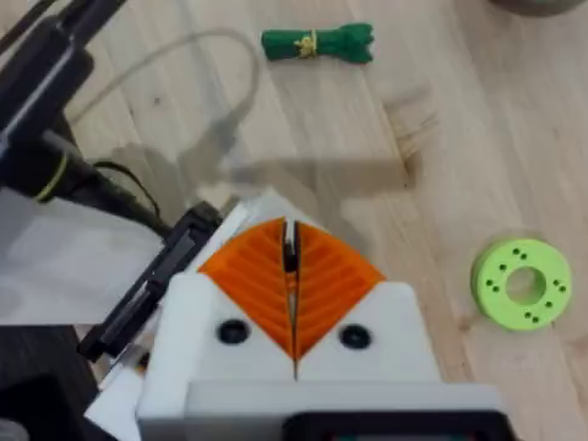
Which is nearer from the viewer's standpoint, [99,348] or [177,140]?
[99,348]

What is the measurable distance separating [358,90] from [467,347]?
276mm

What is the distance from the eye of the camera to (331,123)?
16.77 inches

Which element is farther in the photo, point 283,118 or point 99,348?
point 283,118

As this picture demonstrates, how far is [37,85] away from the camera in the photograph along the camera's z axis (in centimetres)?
12.1

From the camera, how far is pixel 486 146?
0.430 meters

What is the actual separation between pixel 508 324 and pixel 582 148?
182mm

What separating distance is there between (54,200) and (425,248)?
13.64 inches

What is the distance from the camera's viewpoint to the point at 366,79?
42.2 cm

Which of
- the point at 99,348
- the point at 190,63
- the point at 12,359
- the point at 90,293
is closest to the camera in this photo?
the point at 90,293

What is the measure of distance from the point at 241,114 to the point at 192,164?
2.65 inches

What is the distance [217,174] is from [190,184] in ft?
0.091

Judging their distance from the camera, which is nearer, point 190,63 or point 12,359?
point 190,63

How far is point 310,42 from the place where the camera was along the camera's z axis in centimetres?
39.7

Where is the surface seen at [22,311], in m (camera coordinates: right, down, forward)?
(-0.113, 0.038, 0.185)

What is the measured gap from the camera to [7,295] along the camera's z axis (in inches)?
6.85

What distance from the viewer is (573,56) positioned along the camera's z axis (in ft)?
1.387

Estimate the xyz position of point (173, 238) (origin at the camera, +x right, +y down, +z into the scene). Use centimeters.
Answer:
(-6.4, 0.9, 23.8)

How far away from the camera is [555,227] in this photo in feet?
1.442

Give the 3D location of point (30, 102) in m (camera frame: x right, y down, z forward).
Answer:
(-0.073, -0.033, 0.121)

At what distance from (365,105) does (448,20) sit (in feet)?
0.361

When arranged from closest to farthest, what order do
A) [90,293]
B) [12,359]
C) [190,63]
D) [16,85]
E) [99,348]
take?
[16,85], [90,293], [99,348], [190,63], [12,359]

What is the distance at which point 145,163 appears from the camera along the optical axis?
428mm
